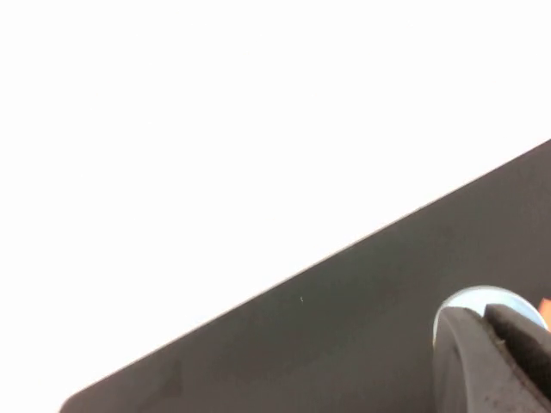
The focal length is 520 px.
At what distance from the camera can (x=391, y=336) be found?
0.53 metres

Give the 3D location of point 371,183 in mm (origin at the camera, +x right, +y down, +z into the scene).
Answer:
(101, -31, 562)

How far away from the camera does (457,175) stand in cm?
60.0

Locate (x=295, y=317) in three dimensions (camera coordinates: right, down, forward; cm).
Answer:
(1.9, 11.3, 56.2)

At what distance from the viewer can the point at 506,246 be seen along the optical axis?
0.55 m

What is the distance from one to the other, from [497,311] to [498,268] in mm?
467

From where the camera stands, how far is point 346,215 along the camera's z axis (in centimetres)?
57.9

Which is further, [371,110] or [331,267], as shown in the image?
[331,267]

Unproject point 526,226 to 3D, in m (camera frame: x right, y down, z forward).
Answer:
(0.263, 0.015, 0.559)

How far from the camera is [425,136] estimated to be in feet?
1.79

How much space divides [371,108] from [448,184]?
0.540ft

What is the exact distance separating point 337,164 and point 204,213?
0.14 meters

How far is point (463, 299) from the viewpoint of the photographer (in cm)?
52.7

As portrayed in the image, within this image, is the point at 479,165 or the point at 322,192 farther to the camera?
the point at 479,165

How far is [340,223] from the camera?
0.58 m

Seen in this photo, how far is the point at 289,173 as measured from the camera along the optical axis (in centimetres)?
50.9

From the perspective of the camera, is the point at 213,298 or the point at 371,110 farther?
the point at 213,298

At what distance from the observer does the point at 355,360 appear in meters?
0.52

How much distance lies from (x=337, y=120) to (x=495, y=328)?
0.41 metres

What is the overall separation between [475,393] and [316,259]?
1.697ft

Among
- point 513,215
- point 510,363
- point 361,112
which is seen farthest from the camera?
point 513,215

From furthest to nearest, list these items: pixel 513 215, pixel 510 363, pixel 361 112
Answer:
1. pixel 513 215
2. pixel 361 112
3. pixel 510 363

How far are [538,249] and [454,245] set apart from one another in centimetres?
8.1
